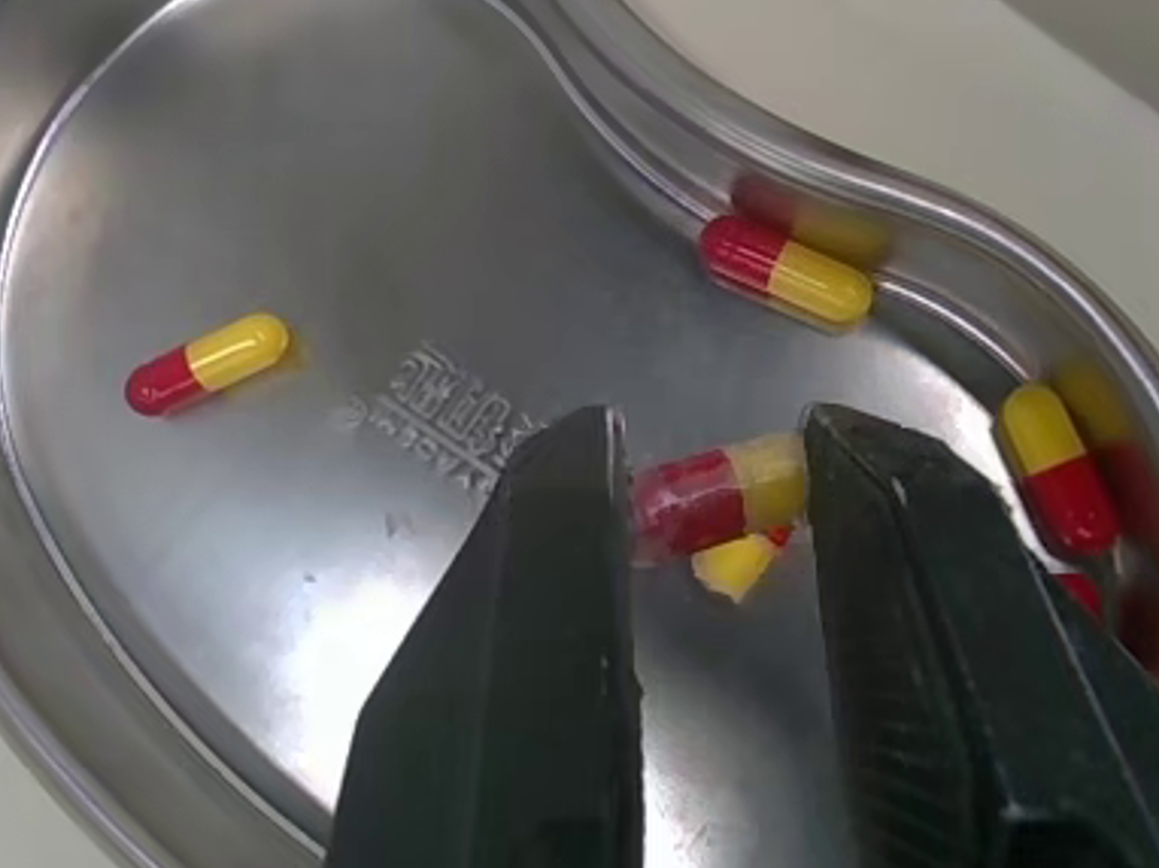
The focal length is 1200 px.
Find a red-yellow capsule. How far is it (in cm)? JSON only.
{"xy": [241, 347], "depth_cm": 15.9}
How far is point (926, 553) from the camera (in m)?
0.07
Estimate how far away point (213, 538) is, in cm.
15.9
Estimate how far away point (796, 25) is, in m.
0.16
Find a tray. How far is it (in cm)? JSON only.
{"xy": [295, 71], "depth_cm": 17.0}
